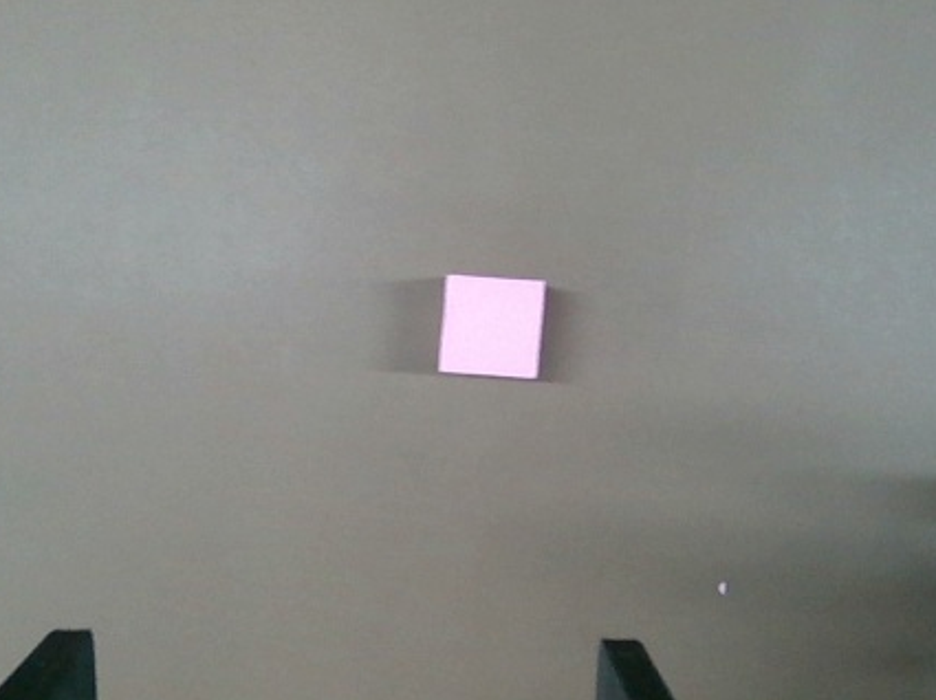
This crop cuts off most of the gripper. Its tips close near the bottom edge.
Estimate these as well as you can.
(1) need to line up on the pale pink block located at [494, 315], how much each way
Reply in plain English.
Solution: Correction is 2.6 in to the right and 2.2 in up.
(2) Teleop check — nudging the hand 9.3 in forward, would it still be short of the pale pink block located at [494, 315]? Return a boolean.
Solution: true
